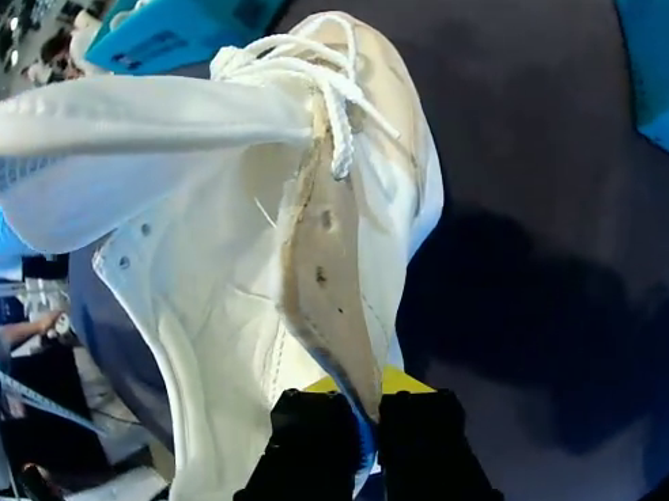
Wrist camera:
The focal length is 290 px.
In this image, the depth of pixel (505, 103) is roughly 18.0 cm.
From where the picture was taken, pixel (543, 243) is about 17.3 cm away.
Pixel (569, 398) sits 15.8 cm from the camera.
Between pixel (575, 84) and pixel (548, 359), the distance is 24.2 cm.
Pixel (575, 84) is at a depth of 15.1 cm.
